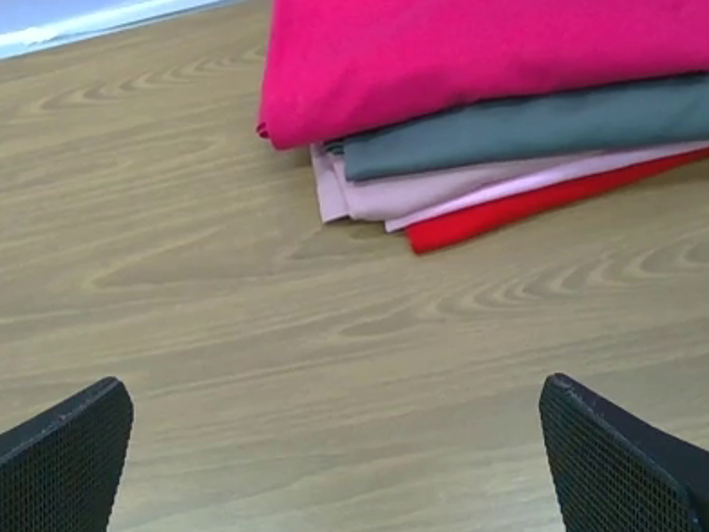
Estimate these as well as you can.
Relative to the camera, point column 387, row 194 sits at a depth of 42.1 cm.
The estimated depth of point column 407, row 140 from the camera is 41.1 cm.
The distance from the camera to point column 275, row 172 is 48.3 cm.
